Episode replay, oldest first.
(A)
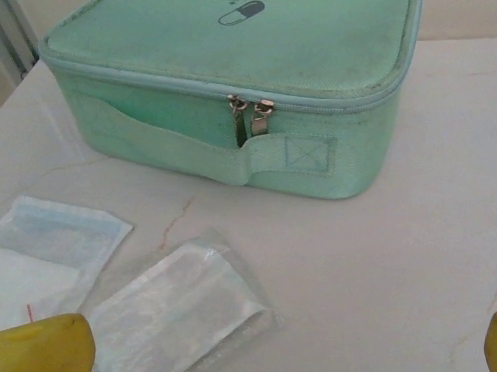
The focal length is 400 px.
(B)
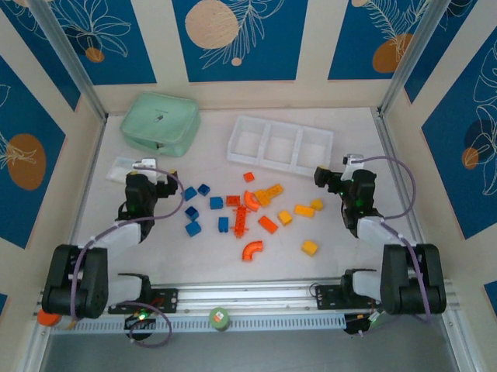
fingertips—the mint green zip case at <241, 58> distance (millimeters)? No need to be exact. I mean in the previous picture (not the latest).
196
